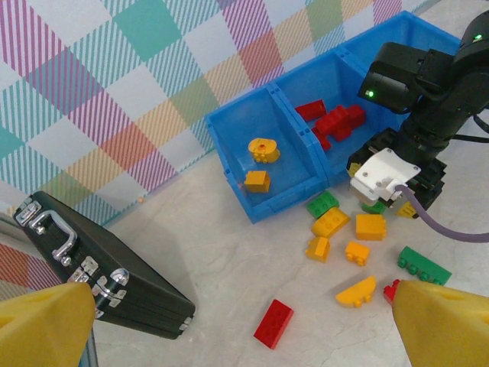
In the camera image, if the gripper moves a little to the left, is it moving away from or toward the red lego located at x=272, y=326? -> Away from.
If the wrist turned the camera toward the black latched case located at x=134, y=298, would it be turning left or right? -> Left.
If the goal is to get the black latched case located at x=134, y=298 farther from the photo's vertical midline, should I tap its left or right side? -> Right.
